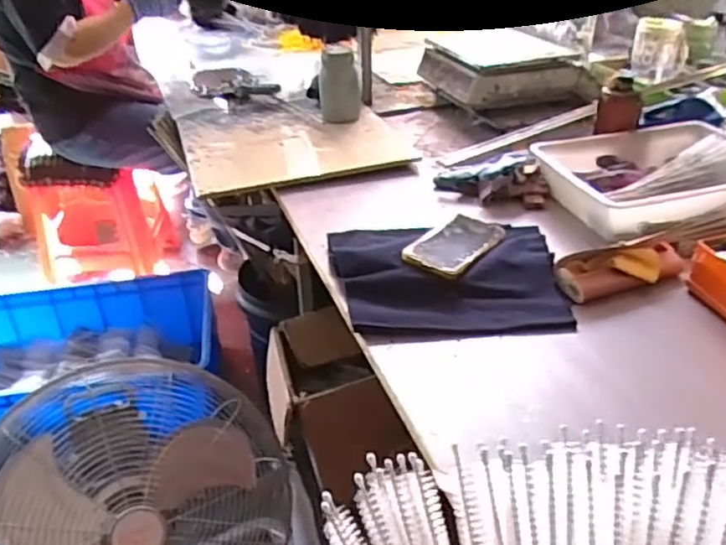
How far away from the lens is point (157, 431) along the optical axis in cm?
100.3

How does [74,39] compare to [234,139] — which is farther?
[74,39]

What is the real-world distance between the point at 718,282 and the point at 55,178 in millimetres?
1479

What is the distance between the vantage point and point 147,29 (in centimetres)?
193.0

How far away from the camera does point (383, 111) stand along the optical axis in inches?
52.59

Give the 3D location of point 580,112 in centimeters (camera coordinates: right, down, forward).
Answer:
(40.8, -29.9, 121.9)

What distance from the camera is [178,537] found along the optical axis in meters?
1.00

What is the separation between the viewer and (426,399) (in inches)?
25.90

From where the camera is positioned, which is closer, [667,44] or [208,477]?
[208,477]

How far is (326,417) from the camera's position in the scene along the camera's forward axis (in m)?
1.07

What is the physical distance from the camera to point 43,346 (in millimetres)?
1501

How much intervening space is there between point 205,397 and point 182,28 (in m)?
1.25

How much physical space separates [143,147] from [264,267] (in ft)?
1.83

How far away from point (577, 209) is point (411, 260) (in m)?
0.31

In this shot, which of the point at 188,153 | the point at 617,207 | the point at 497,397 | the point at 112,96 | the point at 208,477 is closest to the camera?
the point at 497,397

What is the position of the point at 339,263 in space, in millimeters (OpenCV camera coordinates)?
(-30, -11, 822)

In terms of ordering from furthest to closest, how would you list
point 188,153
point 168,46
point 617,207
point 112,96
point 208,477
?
1. point 168,46
2. point 112,96
3. point 188,153
4. point 208,477
5. point 617,207

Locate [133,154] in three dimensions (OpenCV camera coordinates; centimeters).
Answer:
(-57.8, -29.6, 163.5)

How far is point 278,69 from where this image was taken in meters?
1.73

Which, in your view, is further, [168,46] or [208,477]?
[168,46]

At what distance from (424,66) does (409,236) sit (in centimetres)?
59.5

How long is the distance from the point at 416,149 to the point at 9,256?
1.47 meters

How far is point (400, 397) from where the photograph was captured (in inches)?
26.06
